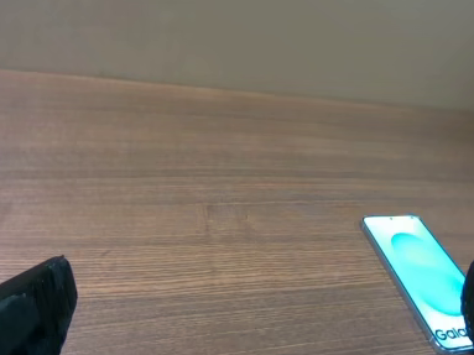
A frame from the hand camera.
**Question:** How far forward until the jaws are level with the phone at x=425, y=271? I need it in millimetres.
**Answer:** 197

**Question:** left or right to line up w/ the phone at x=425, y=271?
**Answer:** right

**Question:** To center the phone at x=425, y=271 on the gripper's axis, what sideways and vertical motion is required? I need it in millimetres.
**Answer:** 134 to the right, then 193 down

